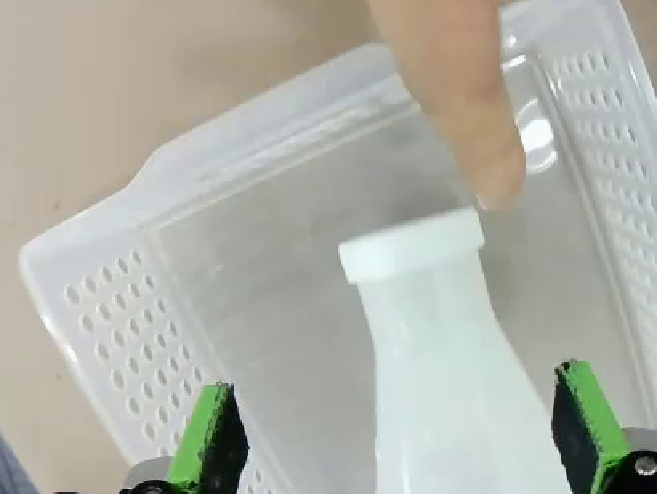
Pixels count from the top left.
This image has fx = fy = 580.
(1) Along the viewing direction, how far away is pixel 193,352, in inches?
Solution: About 10.1 inches from the camera.
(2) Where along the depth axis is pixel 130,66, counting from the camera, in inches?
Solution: 9.1 inches from the camera.
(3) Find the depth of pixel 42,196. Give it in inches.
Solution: About 10.1 inches from the camera.
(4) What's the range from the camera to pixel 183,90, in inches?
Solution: Around 9.2 inches.
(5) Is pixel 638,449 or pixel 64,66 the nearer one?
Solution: Closer: pixel 638,449
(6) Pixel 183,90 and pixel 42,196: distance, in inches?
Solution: roughly 3.6 inches
